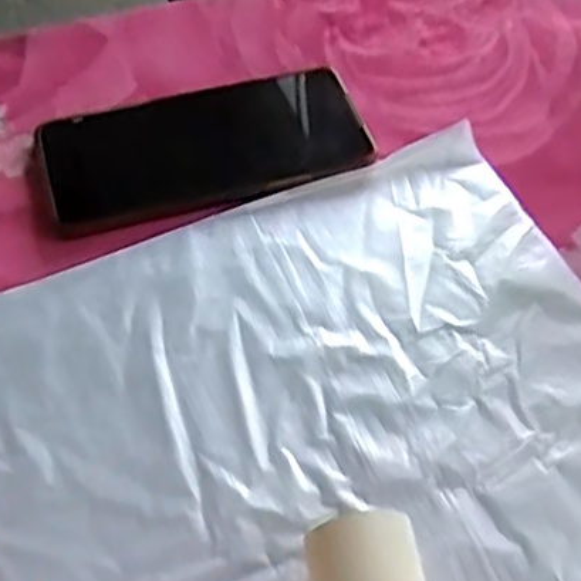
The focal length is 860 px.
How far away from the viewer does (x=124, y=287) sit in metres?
0.396

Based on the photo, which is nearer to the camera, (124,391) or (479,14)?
(124,391)

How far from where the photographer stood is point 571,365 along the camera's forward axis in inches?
14.60

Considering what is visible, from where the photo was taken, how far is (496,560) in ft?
1.049

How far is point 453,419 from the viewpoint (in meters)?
0.356

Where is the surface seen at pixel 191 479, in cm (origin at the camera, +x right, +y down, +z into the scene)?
(-4.0, 7.6, 34.2)

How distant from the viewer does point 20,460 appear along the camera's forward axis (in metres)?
0.342

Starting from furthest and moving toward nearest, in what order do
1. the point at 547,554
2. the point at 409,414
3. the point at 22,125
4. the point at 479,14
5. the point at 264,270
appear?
1. the point at 479,14
2. the point at 22,125
3. the point at 264,270
4. the point at 409,414
5. the point at 547,554

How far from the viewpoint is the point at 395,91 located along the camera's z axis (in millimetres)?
477

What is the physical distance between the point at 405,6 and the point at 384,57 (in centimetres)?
4.7

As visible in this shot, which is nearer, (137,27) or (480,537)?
(480,537)

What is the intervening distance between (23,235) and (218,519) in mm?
174

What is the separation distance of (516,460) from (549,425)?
0.074 ft

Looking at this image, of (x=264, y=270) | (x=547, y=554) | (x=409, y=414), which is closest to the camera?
(x=547, y=554)

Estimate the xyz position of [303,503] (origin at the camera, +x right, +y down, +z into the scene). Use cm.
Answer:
(0.5, 8.4, 33.3)

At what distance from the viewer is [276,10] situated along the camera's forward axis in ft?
1.684

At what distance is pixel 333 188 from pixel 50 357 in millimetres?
158

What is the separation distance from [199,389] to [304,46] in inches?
8.86

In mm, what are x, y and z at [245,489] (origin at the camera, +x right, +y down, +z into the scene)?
(-18, 79, 338)

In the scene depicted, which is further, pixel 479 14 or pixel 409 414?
pixel 479 14

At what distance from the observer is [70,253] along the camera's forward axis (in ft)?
1.337

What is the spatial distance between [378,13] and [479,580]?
13.38 inches

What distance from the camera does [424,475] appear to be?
34.2 cm
